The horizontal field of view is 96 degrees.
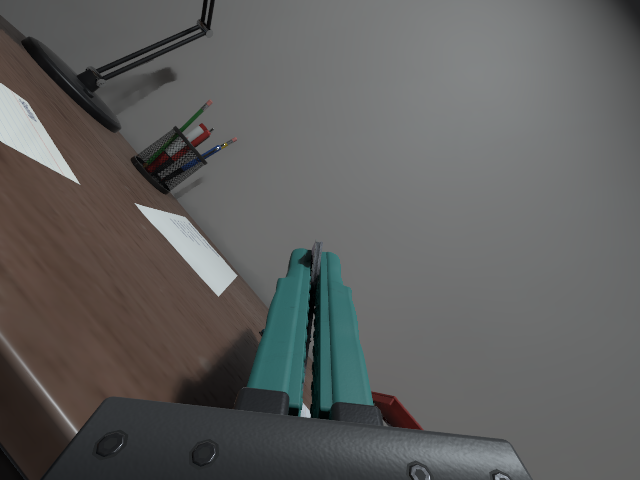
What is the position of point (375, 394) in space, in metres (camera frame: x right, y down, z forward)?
(0.091, 0.254, 0.478)

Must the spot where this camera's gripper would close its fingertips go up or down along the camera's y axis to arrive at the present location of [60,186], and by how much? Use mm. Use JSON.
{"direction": "up", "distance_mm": 54}

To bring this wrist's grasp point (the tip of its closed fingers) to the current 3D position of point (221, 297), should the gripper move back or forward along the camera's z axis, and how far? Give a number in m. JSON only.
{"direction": "forward", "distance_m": 0.200}

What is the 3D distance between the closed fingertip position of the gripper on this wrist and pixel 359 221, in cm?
49.6

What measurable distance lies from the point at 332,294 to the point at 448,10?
0.91 metres

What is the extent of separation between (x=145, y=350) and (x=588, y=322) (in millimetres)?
873

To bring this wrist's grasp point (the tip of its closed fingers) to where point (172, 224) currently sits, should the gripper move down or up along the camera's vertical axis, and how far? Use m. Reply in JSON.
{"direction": "up", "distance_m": 0.036}

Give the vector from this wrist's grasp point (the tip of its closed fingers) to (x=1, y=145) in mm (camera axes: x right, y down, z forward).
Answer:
(-208, -76, 25)

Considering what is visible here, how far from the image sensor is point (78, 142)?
1.093 ft

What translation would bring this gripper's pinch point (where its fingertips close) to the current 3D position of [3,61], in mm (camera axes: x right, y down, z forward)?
(-342, -208, 149)

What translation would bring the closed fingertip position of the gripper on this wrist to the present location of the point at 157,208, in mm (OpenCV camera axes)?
(-232, -59, 252)

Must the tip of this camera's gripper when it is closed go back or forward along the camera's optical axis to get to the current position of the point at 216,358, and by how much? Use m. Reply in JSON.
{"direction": "forward", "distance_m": 0.065}

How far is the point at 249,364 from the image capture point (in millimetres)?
283

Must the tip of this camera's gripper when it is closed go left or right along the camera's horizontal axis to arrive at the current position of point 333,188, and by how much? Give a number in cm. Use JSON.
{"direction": "right", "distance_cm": 3.4}

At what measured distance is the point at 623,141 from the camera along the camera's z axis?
720mm

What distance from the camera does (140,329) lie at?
17.5cm

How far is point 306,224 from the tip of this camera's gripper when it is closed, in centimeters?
47.8

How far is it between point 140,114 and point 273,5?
41.0 cm

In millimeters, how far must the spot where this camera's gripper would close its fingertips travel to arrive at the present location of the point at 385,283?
501

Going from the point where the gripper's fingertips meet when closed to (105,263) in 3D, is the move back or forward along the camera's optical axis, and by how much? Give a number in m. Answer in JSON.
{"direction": "forward", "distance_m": 0.028}
